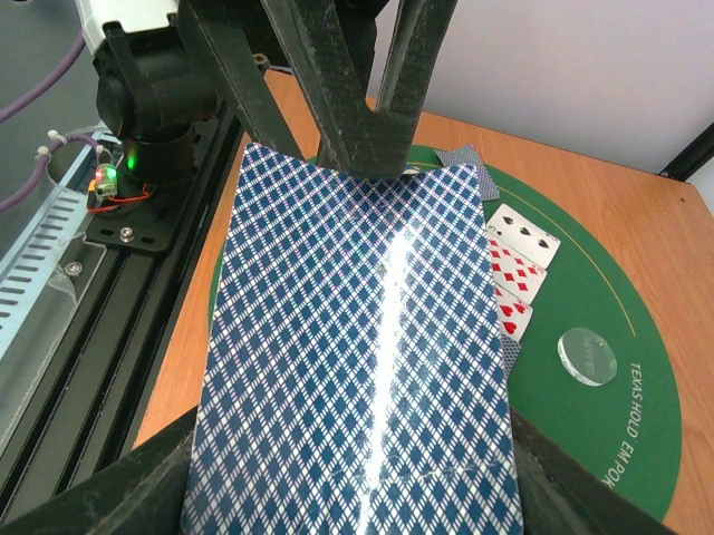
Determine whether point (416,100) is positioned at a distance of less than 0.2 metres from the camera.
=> Yes
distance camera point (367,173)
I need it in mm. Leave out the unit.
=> 102
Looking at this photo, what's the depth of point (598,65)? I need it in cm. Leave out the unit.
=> 63.6
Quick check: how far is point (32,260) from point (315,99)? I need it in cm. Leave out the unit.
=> 37.0
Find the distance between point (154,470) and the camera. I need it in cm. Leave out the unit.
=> 6.2
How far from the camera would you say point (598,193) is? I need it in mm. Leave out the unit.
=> 627
